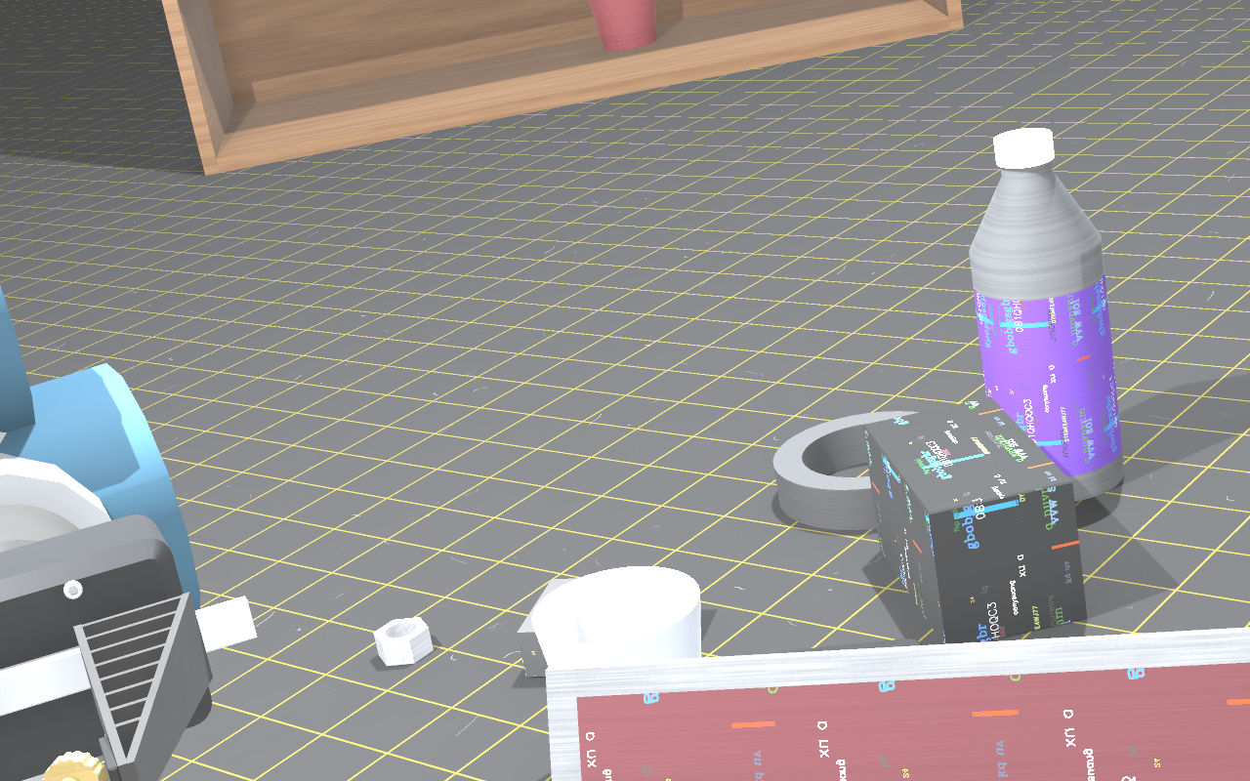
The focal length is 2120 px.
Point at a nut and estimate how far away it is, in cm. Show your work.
Pixel: (403, 641)
Endpoints: (376, 647), (430, 635)
Size in pixels = √((430 - 376)² + (647 - 635)²) = 55 px
Physical size ≈ 2.8 cm
Distance from the camera = focal length · physical size / size in pixels = 2120 · 2.8 / 55 = 107.9 cm
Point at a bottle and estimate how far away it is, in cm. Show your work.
Pixel: (1047, 315)
Endpoints: (978, 322), (1107, 308)
Size in pixels = √((1107 - 978)² + (322 - 308)²) = 130 px
Physical size ≈ 6.7 cm
Distance from the camera = focal length · physical size / size in pixels = 2120 · 6.7 / 130 = 109.3 cm
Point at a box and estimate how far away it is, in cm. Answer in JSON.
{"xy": [976, 522], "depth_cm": 98.3}
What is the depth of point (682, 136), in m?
2.046
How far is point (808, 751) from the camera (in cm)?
58.7
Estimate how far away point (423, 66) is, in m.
2.511
